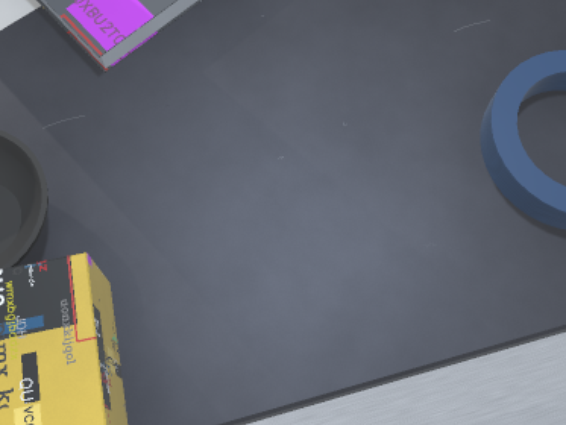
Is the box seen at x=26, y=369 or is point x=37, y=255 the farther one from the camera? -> Seen from the camera, of the box seen at x=26, y=369 and point x=37, y=255 the further one is point x=37, y=255.
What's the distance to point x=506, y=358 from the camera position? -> The camera is separated from point x=506, y=358 by 1.077 m.
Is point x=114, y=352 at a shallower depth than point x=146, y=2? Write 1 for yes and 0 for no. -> 1
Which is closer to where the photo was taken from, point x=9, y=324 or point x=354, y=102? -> Between point x=9, y=324 and point x=354, y=102, the one that comes first in depth is point x=9, y=324.
